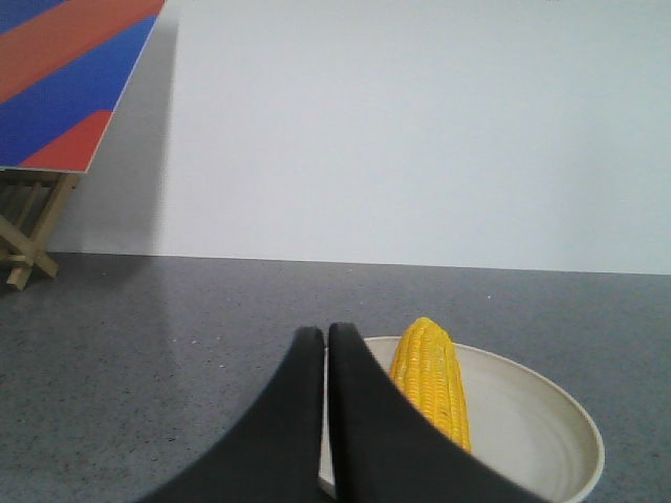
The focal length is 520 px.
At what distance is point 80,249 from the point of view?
0.714 meters

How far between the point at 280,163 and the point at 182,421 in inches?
16.26

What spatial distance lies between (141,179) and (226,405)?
1.377 ft

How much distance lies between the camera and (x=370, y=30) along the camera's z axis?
65.8 cm

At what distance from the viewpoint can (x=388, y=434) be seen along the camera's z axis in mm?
68

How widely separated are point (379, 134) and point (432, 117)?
0.239ft

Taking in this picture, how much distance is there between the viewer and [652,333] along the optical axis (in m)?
0.535

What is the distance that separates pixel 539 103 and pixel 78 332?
0.600 meters

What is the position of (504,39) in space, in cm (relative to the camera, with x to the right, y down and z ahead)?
(23.1, -23.9, 66.0)

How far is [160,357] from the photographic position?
0.424m

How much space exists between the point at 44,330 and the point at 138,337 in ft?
0.273

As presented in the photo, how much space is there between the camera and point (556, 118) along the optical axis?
682 mm

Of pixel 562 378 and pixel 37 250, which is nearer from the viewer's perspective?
pixel 562 378

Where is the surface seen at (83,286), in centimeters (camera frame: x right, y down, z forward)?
(-25.8, 6.4, 56.1)

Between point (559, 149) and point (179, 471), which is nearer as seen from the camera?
point (179, 471)

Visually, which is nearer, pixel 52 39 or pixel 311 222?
pixel 52 39

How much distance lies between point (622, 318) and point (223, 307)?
43.2 centimetres

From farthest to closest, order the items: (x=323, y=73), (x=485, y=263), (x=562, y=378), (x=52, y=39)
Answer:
(x=485, y=263)
(x=323, y=73)
(x=52, y=39)
(x=562, y=378)

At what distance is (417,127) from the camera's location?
0.684m

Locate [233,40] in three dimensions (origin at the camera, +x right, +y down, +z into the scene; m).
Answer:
(-0.113, -0.238, 0.660)

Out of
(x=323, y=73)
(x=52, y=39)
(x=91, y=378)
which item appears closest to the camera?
(x=91, y=378)

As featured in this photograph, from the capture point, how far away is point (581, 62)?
26.24 inches

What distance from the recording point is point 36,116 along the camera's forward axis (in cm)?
48.9
